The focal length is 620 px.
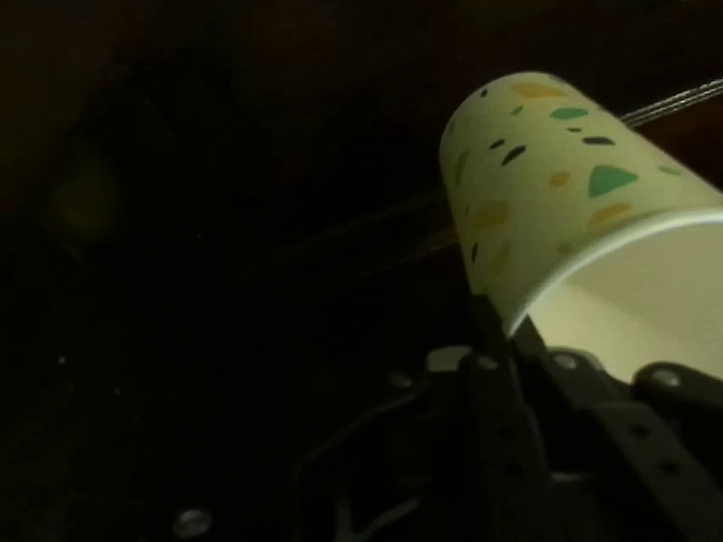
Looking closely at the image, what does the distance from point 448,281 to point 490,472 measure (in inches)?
11.88

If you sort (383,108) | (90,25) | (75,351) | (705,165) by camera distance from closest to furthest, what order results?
(75,351) → (90,25) → (383,108) → (705,165)

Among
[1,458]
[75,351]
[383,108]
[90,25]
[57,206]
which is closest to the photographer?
[1,458]

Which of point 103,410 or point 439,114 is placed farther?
point 439,114

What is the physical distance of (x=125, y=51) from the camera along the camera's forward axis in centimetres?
28.7

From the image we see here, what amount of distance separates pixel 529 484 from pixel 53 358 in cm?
12.8

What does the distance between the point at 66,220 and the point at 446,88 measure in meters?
0.198

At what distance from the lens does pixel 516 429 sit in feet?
0.309

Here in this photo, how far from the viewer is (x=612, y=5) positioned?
0.981ft

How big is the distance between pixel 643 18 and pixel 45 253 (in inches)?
11.41

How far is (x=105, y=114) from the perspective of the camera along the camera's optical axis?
25.1cm

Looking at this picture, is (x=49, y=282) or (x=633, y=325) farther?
(x=633, y=325)

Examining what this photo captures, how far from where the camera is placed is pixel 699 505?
76 millimetres

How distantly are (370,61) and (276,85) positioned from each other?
4.8 cm

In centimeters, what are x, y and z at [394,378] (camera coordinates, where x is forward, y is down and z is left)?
(12.1, 2.1, -0.7)

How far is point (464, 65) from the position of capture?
1.016 feet

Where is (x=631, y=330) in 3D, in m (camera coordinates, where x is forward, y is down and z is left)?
(0.200, 0.019, -0.088)

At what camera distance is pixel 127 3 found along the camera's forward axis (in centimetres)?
27.5

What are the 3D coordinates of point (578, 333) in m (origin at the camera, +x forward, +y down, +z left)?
(0.205, 0.021, -0.073)

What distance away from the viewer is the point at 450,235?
1.208 feet

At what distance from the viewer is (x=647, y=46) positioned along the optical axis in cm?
31.4

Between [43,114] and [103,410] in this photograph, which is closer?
[103,410]

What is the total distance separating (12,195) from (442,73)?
22.9cm
